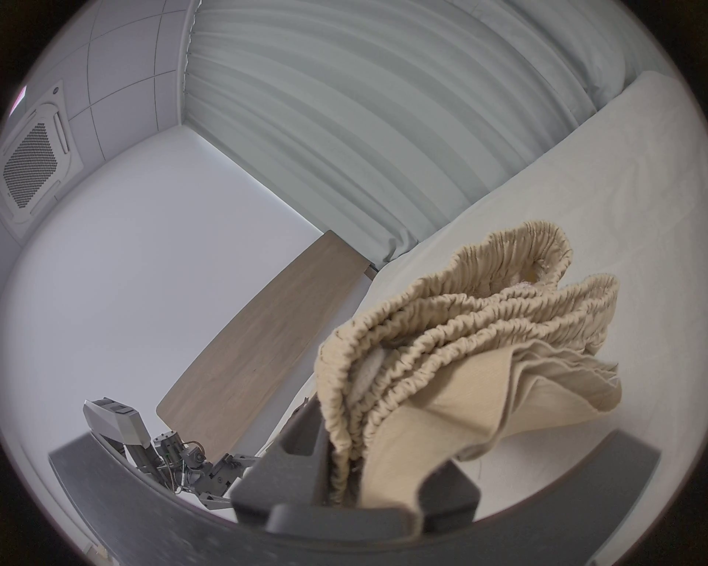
Please tell me the depth of the spot at (307, 374) as seen from the camera. (in millimeters) Leave out the unit.
917
Is the gap between the camera and the spot at (242, 182) smaller than 1000 millimeters? Write 1 for yes and 0 for no.
0
Depth-wise, how much farther is the spot at (303, 233) than the spot at (241, 389) (millimeters)? Leave out the unit.
574
Looking at this photo, is the spot at (511, 182) or the spot at (283, 408) farther from where the picture was taken?
spot at (283, 408)
Give me the depth of the spot at (223, 313). (in millimeters) Leave out the unit.
903
distance the spot at (303, 233) and the spot at (241, 389)
(in millimeters) Leave out the unit.
1047
